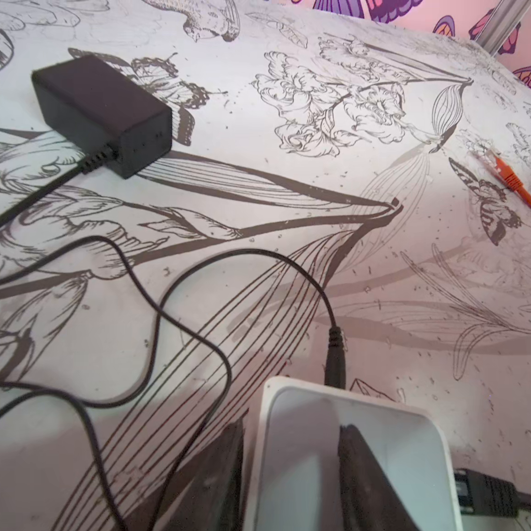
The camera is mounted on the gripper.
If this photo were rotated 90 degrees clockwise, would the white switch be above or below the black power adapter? Below
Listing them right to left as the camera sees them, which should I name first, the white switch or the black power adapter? The white switch
